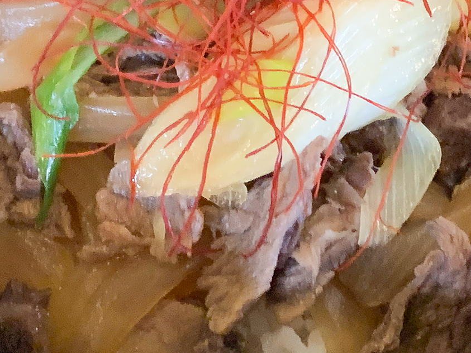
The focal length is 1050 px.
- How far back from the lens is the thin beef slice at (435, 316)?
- 7.3 inches
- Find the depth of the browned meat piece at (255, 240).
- 7.2 inches
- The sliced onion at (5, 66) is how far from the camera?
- 7.9 inches
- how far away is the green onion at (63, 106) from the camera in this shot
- 7.7 inches
